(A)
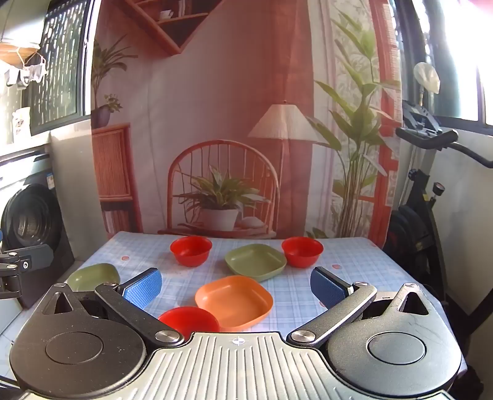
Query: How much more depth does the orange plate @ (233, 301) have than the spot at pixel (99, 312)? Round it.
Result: 41 centimeters
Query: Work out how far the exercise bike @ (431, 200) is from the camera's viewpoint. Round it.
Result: 67 centimeters
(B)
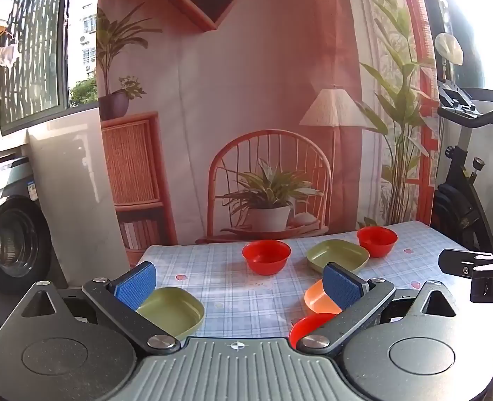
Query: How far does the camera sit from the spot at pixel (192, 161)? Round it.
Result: 80 centimeters
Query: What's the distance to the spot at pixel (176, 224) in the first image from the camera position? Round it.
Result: 90 centimeters
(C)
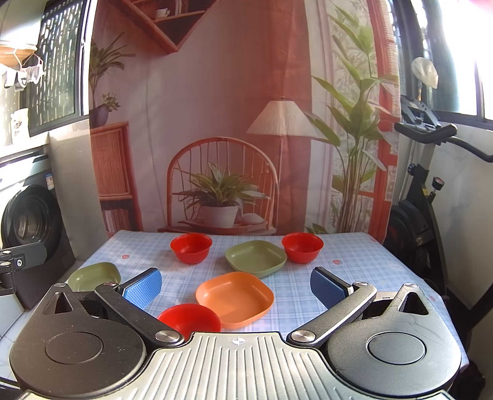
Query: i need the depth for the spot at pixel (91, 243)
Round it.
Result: 140 centimeters
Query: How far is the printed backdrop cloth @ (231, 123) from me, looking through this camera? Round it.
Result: 74 centimeters
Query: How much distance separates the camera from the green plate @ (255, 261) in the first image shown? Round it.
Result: 63 centimeters
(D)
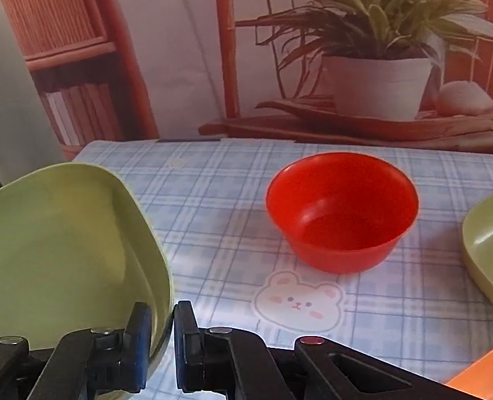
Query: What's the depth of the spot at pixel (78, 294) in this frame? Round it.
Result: 18 centimeters
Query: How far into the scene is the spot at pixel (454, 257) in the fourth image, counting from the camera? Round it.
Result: 31 centimeters
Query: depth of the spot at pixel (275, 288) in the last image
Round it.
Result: 32 centimeters
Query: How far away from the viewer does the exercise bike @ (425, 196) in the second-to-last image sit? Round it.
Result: 70 centimeters
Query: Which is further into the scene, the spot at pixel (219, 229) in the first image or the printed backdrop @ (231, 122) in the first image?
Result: The spot at pixel (219, 229) in the first image
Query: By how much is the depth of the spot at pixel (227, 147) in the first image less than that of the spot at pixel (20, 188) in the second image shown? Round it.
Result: 19 centimeters
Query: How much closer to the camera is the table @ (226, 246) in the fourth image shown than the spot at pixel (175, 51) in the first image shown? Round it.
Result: 28 centimeters
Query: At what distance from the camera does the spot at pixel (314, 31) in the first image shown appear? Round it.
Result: 59 centimeters
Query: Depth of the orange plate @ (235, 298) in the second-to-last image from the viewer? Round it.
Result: 48 centimeters
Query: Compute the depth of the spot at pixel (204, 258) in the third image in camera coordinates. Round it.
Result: 62 centimeters
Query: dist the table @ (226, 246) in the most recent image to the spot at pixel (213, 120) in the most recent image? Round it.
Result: 29 centimeters
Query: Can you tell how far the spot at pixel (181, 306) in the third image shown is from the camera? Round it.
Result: 40 centimeters
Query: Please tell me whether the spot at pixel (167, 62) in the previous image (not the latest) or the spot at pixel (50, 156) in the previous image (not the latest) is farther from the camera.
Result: The spot at pixel (50, 156) in the previous image (not the latest)
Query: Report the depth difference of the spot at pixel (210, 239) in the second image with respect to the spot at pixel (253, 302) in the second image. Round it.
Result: 37 centimeters
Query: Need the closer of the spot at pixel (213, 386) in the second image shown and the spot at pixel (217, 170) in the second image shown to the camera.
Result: The spot at pixel (213, 386) in the second image shown
